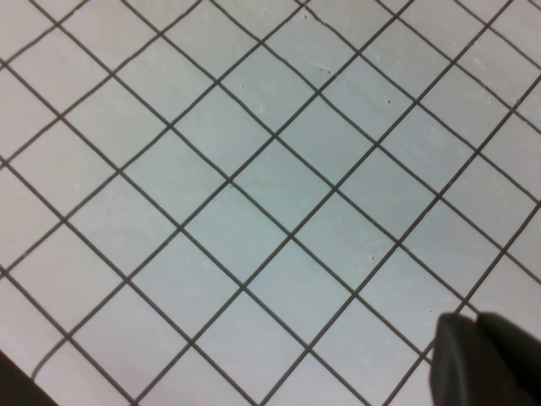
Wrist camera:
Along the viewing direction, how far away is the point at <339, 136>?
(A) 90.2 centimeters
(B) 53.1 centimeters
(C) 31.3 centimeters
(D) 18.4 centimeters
C
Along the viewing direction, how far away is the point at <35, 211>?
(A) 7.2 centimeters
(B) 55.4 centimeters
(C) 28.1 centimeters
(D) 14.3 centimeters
C
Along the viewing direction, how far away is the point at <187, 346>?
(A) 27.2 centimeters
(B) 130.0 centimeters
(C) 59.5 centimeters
A
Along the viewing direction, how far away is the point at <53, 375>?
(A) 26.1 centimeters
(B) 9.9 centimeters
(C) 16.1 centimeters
A
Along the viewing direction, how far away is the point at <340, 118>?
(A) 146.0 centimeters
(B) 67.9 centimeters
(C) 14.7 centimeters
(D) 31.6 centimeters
D
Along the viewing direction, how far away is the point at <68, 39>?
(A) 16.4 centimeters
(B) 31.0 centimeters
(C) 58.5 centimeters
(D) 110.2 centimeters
B
